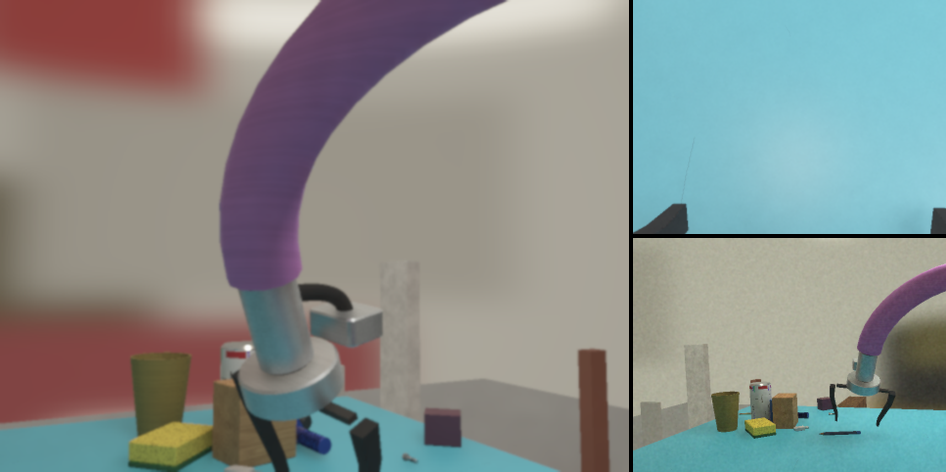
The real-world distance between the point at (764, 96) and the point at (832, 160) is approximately 0.050 metres.
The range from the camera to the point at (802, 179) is 0.157 metres.
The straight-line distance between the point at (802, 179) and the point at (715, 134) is 0.053 metres.
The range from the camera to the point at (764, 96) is 0.174 metres.
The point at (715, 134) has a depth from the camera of 0.174 metres.
